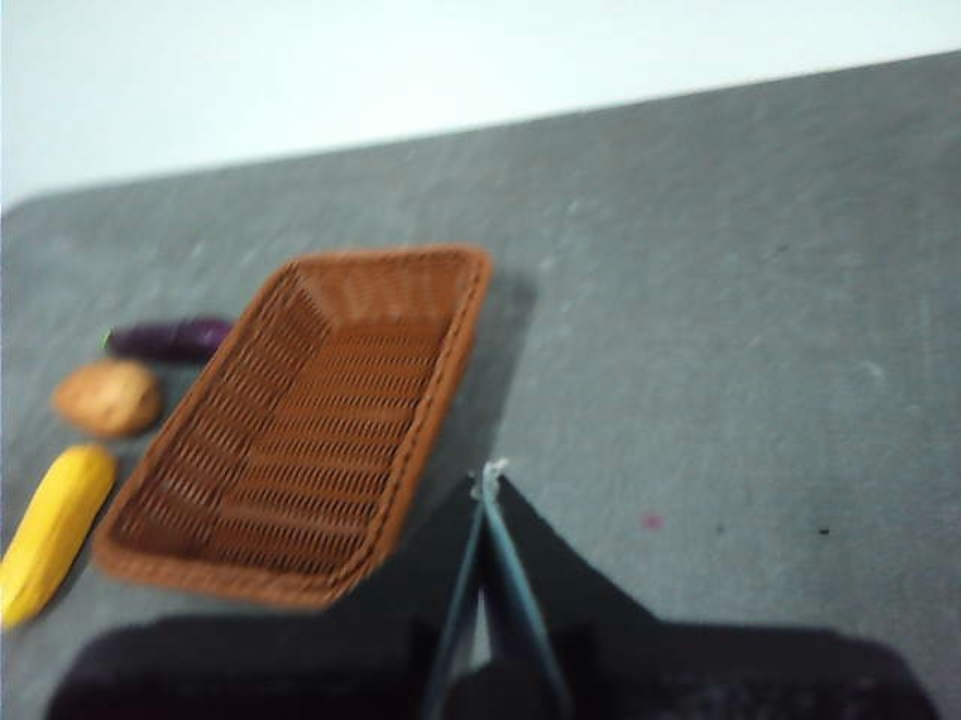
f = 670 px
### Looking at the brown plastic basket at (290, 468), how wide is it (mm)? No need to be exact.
276

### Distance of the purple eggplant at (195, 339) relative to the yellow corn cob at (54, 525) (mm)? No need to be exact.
173

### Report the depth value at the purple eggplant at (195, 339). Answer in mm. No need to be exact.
559

